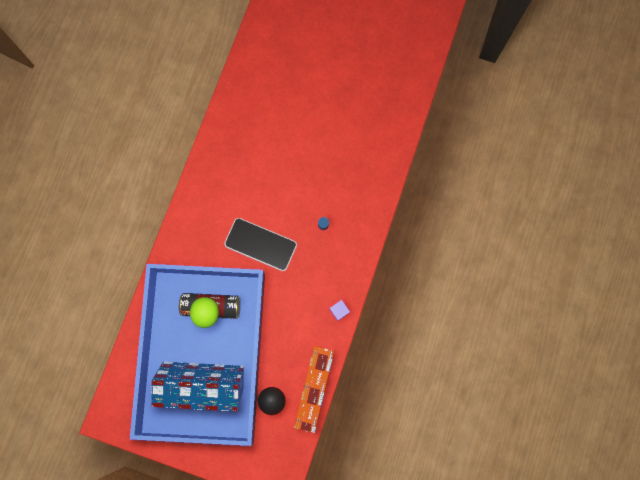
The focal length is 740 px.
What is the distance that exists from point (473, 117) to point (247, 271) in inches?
47.79

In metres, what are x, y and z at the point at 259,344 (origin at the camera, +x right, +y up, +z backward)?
(-0.136, -0.235, -1.655)

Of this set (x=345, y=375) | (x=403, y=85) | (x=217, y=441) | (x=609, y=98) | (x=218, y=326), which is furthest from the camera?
(x=609, y=98)

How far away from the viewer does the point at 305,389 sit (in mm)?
1632

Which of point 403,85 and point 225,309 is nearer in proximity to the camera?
point 225,309

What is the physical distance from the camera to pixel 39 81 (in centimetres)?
252.3

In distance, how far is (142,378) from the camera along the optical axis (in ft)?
5.320

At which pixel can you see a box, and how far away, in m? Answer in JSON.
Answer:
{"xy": [198, 386], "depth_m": 1.549}

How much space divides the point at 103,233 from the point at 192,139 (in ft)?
1.414

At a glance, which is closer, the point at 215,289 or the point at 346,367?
the point at 215,289

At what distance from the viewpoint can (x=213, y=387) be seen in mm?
1549

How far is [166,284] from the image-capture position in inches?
67.14

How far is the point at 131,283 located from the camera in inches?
94.45

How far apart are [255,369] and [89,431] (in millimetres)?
406

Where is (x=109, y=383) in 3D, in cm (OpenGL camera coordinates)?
(-47.7, -32.5, -166.6)

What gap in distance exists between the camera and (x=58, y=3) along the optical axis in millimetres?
2577

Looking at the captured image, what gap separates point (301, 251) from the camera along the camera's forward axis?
1726 mm

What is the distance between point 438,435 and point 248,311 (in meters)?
0.940

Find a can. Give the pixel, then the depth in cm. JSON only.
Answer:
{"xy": [223, 303], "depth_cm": 164.6}
